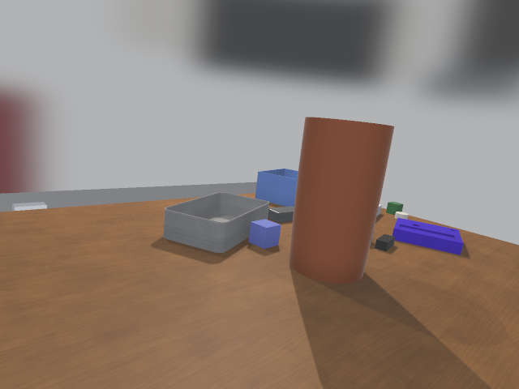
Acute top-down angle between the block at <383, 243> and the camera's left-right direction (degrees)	54°
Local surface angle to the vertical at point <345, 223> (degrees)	2°
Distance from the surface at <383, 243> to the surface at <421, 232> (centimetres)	15.4 cm
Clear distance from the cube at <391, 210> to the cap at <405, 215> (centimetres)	1.9 cm
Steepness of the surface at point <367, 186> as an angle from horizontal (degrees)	89°
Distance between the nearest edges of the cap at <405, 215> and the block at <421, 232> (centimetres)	10.1 cm
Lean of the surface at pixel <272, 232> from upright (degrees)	0°
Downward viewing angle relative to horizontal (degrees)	12°
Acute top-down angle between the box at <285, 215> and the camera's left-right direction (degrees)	37°
